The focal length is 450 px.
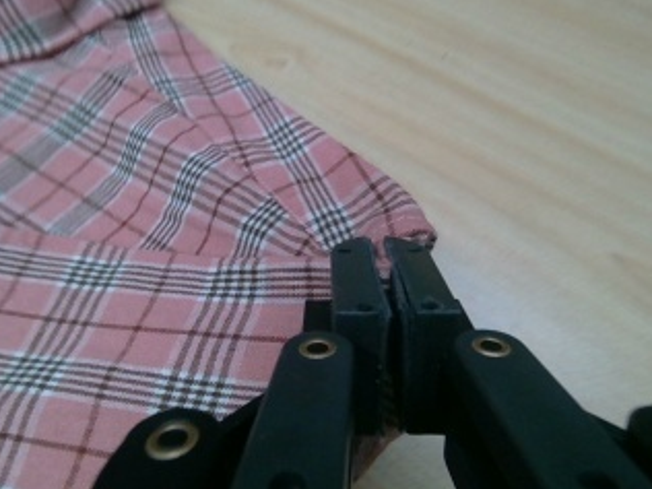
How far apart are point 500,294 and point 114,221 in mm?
136

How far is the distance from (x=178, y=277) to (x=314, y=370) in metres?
0.086

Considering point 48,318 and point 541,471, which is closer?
point 541,471

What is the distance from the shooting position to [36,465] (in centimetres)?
9.9

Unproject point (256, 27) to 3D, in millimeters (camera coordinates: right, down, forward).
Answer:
(-33, -104, 215)

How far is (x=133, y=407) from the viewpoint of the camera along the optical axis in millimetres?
109

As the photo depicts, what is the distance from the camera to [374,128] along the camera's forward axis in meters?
0.187

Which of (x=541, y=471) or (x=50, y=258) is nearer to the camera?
(x=541, y=471)

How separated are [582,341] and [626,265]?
3.8cm

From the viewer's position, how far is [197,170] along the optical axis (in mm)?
166

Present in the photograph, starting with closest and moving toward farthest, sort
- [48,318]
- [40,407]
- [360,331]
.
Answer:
[360,331]
[40,407]
[48,318]

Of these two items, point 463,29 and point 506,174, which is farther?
point 463,29

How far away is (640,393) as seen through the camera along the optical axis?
0.454 feet

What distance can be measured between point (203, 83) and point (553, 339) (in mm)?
169

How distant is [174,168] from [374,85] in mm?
95

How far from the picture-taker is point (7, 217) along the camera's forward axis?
0.513ft

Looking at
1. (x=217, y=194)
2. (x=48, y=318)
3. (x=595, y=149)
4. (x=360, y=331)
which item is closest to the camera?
(x=360, y=331)

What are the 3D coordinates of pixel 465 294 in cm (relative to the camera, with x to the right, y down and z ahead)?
(4.8, 1.7, 15.2)

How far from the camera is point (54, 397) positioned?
0.110 metres

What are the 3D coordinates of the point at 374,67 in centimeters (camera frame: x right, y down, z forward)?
(2.2, -8.2, 20.5)

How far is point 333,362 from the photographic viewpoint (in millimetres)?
67

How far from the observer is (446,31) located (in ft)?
0.722

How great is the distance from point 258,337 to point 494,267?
0.087m
